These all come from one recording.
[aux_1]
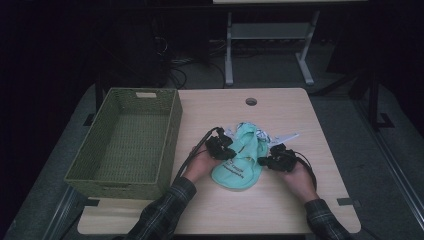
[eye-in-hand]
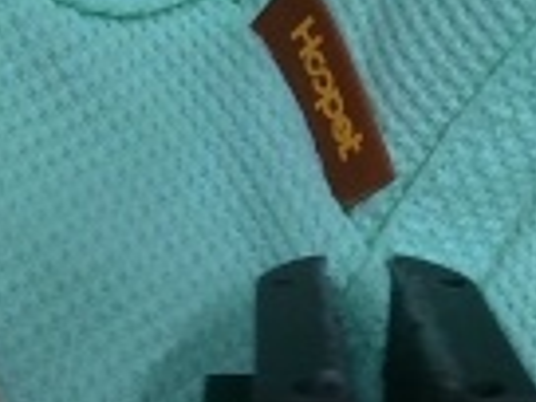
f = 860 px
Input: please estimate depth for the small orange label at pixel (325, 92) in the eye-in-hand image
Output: about 104mm
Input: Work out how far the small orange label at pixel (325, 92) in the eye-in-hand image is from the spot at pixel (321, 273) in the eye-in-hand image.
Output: about 23mm
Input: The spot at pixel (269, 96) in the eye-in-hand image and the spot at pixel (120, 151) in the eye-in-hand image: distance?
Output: about 20mm
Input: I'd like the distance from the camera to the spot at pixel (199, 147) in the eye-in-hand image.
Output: about 106mm
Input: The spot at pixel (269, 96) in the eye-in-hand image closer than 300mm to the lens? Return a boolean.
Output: true
